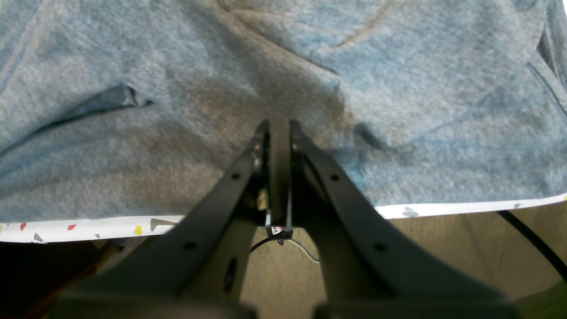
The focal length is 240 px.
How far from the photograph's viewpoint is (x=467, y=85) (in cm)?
14.8

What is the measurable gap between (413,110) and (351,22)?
67 mm

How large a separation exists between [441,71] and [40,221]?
335 millimetres

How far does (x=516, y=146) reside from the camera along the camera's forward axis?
0.505ft

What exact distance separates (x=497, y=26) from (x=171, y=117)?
0.21 metres

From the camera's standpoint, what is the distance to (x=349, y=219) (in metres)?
0.07

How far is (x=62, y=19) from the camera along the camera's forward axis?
155 mm

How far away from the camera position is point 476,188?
0.531 feet

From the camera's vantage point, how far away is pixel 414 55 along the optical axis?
0.481ft

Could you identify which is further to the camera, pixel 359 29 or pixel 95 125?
pixel 95 125

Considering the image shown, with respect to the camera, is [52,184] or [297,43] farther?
[52,184]

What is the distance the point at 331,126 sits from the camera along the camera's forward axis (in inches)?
6.43

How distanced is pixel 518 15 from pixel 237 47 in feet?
0.54

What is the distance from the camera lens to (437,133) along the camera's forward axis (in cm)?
15.7

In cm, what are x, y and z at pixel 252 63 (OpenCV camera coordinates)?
(-2.1, -6.3, 15.9)

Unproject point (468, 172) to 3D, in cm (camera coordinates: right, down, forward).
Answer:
(12.3, 0.8, 16.1)

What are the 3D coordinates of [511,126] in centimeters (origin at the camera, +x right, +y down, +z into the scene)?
(14.3, -2.1, 15.1)

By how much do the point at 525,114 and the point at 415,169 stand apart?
0.07m

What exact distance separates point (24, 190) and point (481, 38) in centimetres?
36.2

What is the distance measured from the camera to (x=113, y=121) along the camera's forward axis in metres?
0.18
